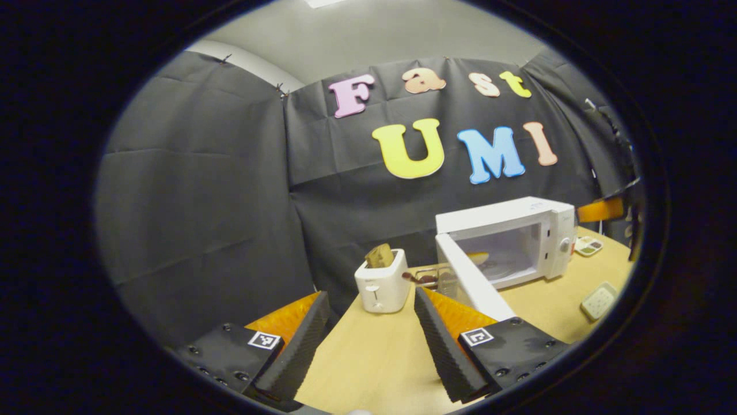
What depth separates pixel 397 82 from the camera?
865 mm

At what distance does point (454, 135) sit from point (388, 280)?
2.737ft

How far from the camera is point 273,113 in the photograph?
83.8 centimetres

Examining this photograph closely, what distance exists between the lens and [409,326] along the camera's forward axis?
0.420 metres

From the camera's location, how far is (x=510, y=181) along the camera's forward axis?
0.749 meters

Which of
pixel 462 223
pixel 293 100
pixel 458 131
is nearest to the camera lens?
pixel 462 223

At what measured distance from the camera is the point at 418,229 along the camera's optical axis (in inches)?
32.45

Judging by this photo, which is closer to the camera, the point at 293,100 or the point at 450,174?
the point at 450,174

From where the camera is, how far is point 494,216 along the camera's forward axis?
48.2 centimetres

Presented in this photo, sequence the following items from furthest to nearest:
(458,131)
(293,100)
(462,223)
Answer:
(293,100) → (458,131) → (462,223)

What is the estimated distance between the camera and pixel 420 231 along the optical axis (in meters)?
0.822

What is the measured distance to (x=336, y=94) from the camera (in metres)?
0.921

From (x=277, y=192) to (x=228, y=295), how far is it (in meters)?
0.581

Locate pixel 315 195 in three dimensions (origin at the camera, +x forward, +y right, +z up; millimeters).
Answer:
(896, -265, 83)

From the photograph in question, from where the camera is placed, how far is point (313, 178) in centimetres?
89.6

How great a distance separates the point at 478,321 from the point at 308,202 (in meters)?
0.910

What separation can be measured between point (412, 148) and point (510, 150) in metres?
0.576

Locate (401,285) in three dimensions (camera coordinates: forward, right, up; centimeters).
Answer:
(52.4, 10.4, -26.5)

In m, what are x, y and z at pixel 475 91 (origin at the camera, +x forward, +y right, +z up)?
(0.746, 0.653, 0.815)

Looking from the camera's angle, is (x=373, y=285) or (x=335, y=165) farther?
(x=335, y=165)

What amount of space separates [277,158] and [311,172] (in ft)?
0.679

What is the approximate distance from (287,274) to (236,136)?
30.48 inches
